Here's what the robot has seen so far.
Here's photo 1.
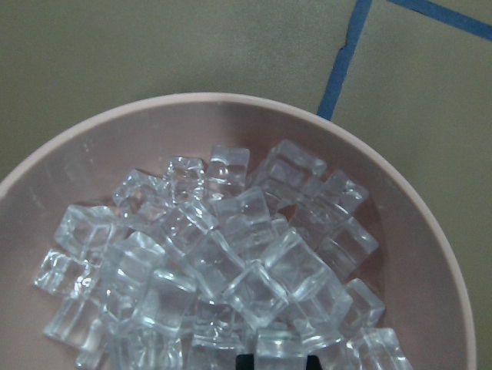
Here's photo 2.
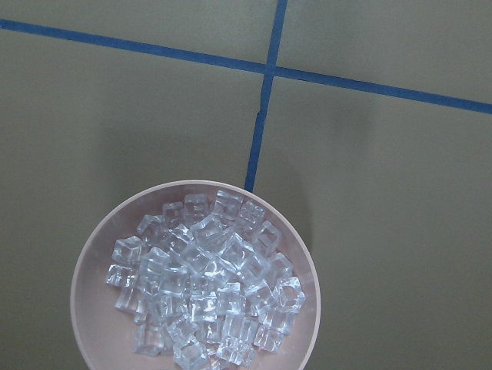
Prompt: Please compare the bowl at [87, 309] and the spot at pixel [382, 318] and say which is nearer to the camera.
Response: bowl at [87, 309]

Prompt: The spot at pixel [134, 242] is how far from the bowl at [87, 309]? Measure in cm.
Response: 6.8

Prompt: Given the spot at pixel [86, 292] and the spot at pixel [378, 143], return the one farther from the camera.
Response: spot at pixel [378, 143]

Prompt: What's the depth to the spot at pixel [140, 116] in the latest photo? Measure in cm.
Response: 37.8

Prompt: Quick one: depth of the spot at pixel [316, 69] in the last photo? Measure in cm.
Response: 37.5

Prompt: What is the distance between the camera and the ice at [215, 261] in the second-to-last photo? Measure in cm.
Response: 17.2

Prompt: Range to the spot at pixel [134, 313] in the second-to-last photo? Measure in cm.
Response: 17.3

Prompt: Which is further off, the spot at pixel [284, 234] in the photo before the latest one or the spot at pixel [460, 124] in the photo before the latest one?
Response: spot at pixel [460, 124] in the photo before the latest one

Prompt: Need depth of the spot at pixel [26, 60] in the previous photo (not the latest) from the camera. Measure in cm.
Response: 22.5

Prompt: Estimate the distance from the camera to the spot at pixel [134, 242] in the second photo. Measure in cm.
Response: 33.5

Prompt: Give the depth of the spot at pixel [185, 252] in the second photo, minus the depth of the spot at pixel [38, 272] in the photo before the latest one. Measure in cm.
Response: 16.0

